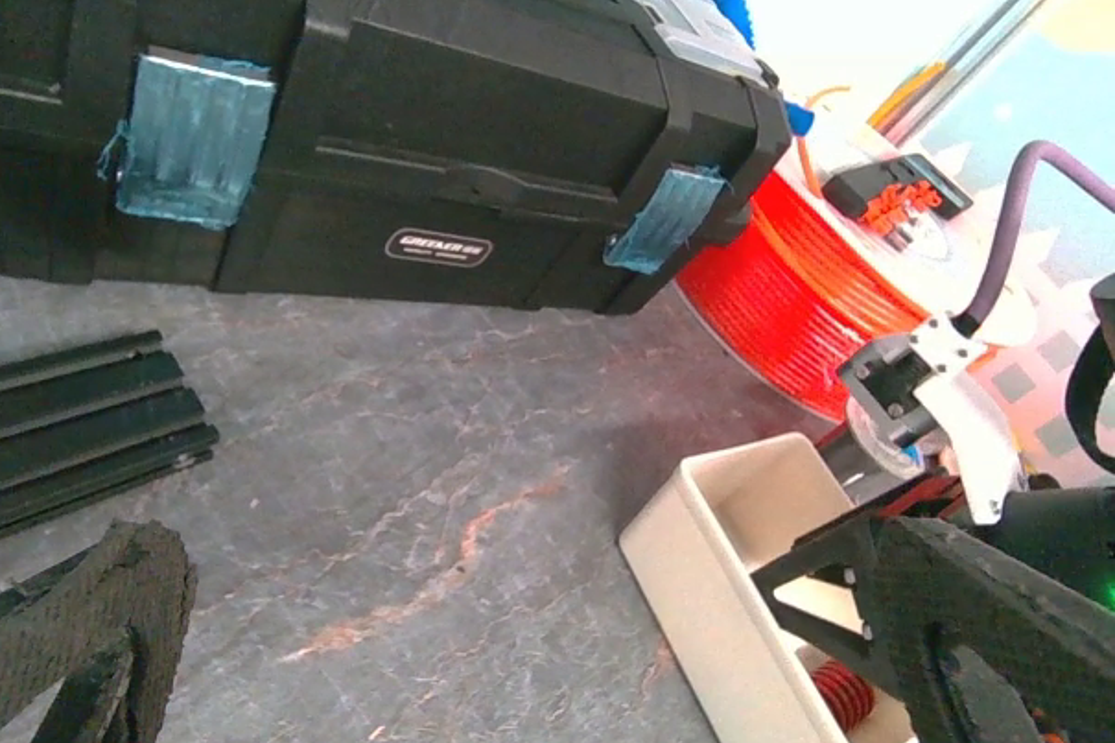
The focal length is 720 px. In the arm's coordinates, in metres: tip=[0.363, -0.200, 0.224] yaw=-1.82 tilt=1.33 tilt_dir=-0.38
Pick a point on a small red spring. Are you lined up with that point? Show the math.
Small red spring: pixel (846, 692)
Spot straight below the gripper: below the picture
Offset right in the picture ≈ 0.258 m
Offset up in the picture ≈ 0.102 m
Picture right, in the arm's axes = (cos(yaw), sin(yaw)) = (cos(-1.82), sin(-1.82)) = (-0.247, -0.969)
Picture up, in the arm's axes = (-sin(yaw), cos(yaw)) = (0.969, -0.247)
Move = offset right · picture right + offset up · picture up = 0.258 · (-0.247, -0.969) + 0.102 · (0.969, -0.247) = (0.035, -0.275) m
Target = tip + move = (0.363, -0.200) + (0.035, -0.275) = (0.398, -0.475) m
Distance to move = √(0.035² + (-0.275)²) = 0.277 m
Lined up (within 0.02 m)? 0.277 ≥ 0.02, so no
